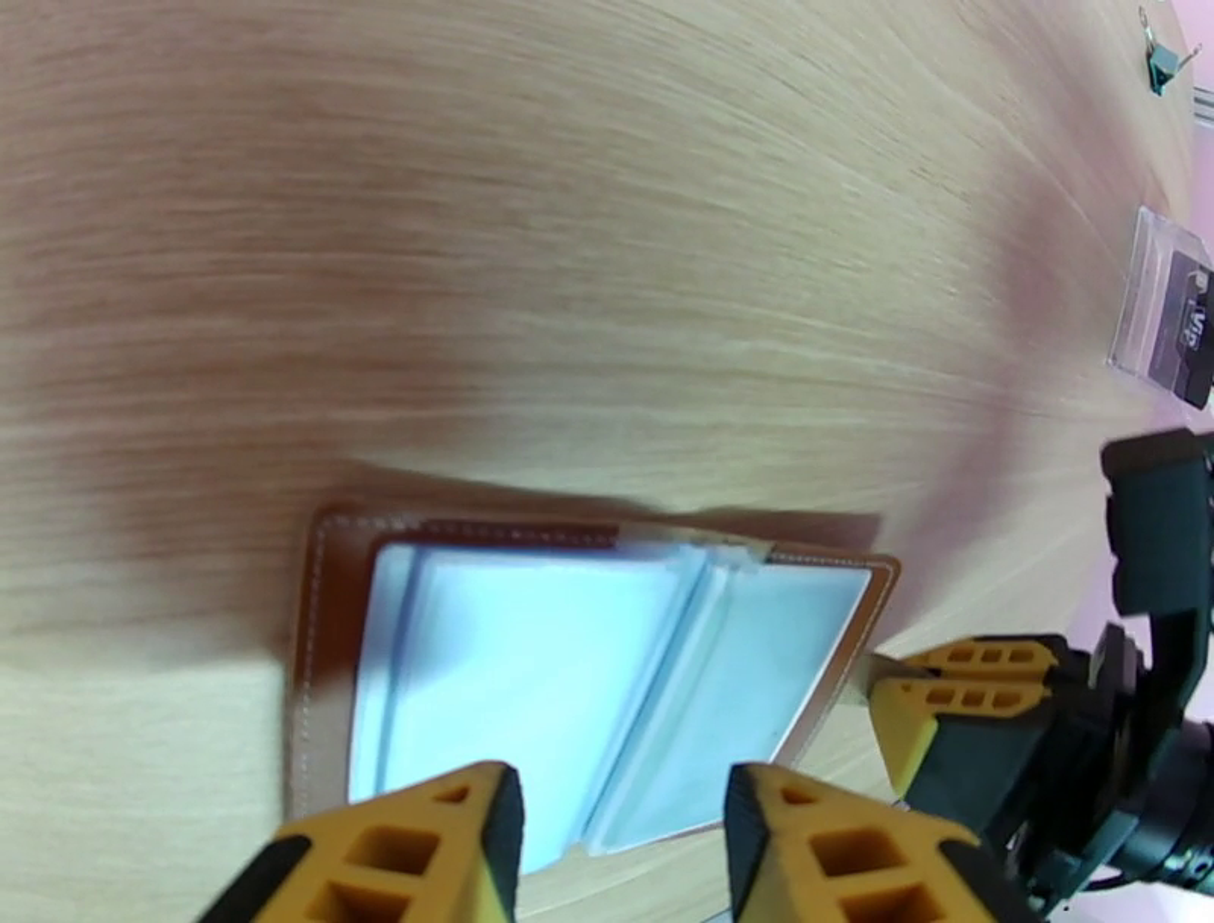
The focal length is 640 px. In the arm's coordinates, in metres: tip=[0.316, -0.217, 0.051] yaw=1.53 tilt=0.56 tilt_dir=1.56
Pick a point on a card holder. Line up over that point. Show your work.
Card holder: at (616, 658)
Spot straight below the gripper: (528, 662)
Error right in the image ≈ 0.020 m
Error up in the image ≈ -0.007 m
Image right, in the arm's axes = (cos(yaw), sin(yaw)) = (cos(1.53), sin(1.53)) = (0.041, 0.999)
Image up, in the arm's axes = (-sin(yaw), cos(yaw)) = (-0.999, 0.041)
Move = error right * image right + error up * image up = 0.020 * (0.041, 0.999) + (-0.007) * (-0.999, 0.041) = (0.008, 0.020) m
New position = tip + move = (0.316, -0.217) + (0.008, 0.020) = (0.324, -0.197) m
Distance to move = sqrt(0.008^2 + 0.020^2) = 0.022 m
Lined up to begin with (within 0.02 m)? 0.022 >= 0.02, so no
